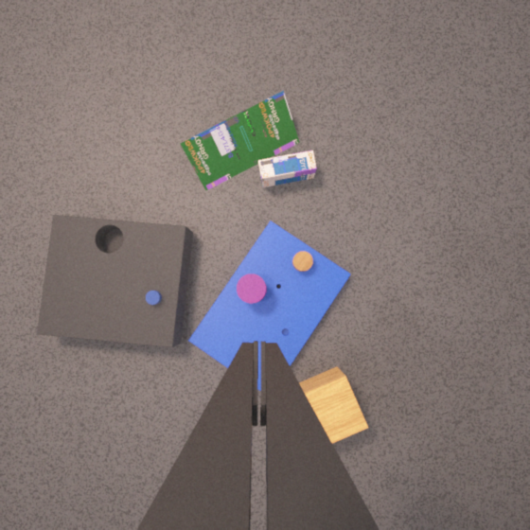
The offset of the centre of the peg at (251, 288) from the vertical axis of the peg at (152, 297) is 10.0 centimetres.
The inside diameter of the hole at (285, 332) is 0.8 centimetres.
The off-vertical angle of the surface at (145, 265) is 90°.
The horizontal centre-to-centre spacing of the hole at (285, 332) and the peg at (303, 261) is 7.7 centimetres.
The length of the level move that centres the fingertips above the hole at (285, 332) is 2.5 centimetres.
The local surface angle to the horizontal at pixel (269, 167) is 0°.
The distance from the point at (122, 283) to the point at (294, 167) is 21.6 centimetres.
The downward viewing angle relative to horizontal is 85°.
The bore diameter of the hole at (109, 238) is 3.0 centimetres.
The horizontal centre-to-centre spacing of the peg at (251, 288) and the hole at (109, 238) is 15.8 centimetres.
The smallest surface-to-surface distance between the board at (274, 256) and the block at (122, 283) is 1.1 centimetres.
